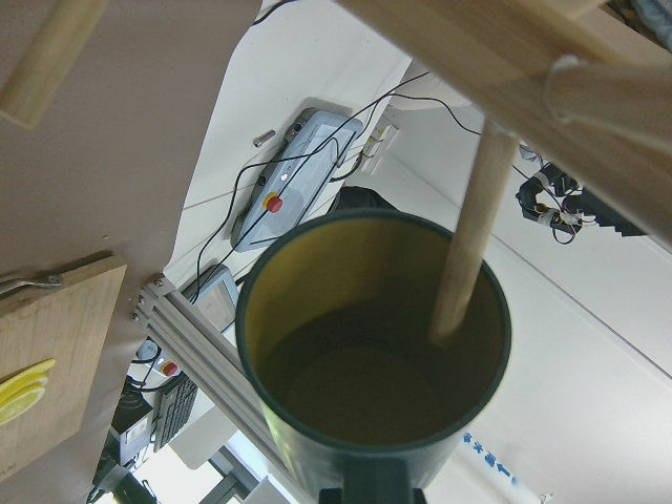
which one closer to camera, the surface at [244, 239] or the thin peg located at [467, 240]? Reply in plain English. Closer: the thin peg located at [467, 240]
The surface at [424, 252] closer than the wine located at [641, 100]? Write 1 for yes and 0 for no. No wine in view, so I can't say.
